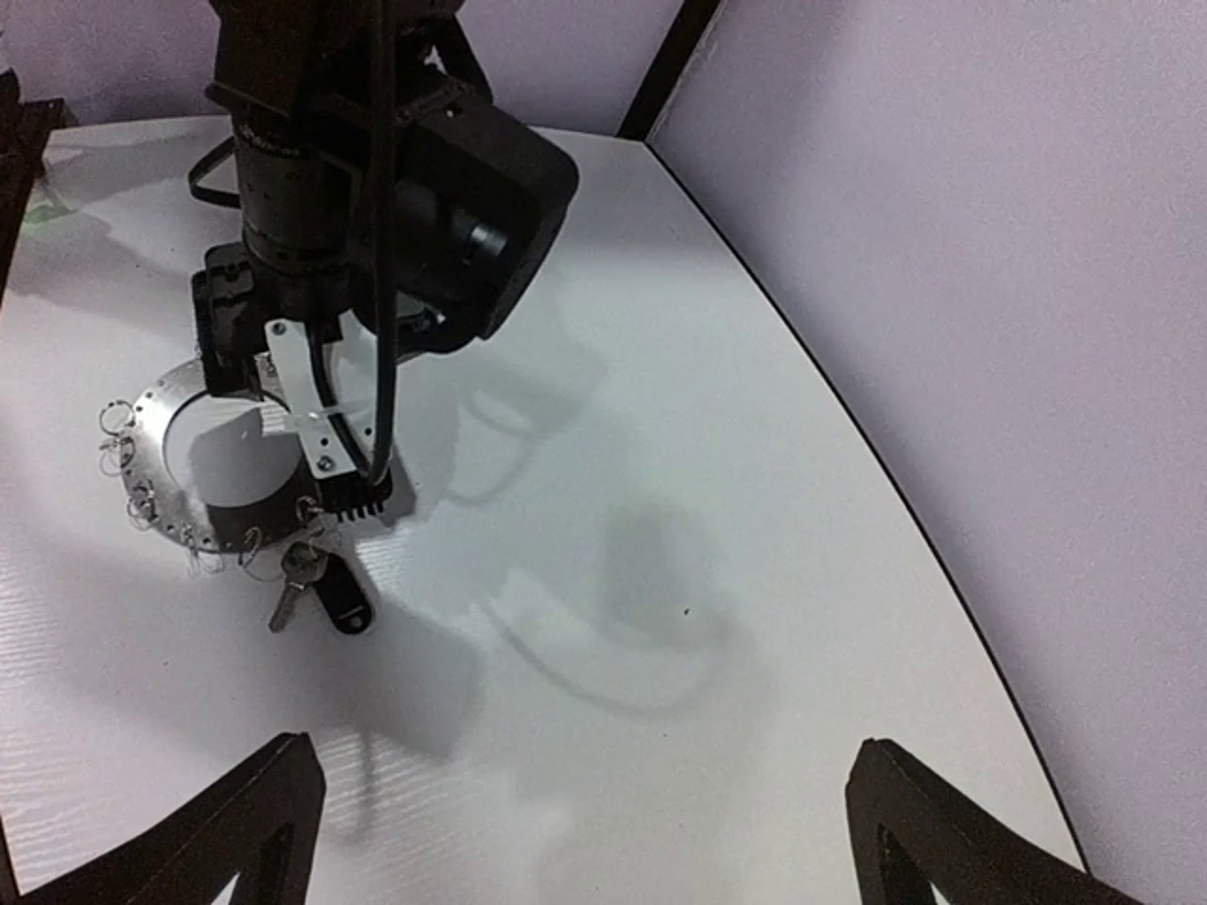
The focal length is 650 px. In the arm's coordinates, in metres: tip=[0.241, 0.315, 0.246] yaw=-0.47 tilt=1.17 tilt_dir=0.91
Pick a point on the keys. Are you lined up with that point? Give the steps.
Keys: pixel (327, 589)
Spot straight below the gripper: (389, 845)
Gap right in the image: about -0.050 m
Gap up in the image: about 0.126 m
Image right, in the arm's axes = (cos(yaw), sin(yaw)) = (cos(-0.47), sin(-0.47)) = (0.892, -0.453)
Image up, in the arm's axes = (-sin(yaw), cos(yaw)) = (0.453, 0.892)
Move = gap right * image right + gap up * image up = -0.050 * (0.892, -0.453) + 0.126 * (0.453, 0.892) = (0.012, 0.135) m
Target = tip + move = (0.241, 0.315) + (0.012, 0.135) = (0.253, 0.450) m
Distance to move = sqrt(0.012^2 + 0.135^2) = 0.136 m
Lined up (within 0.02 m)? 0.136 >= 0.02, so no
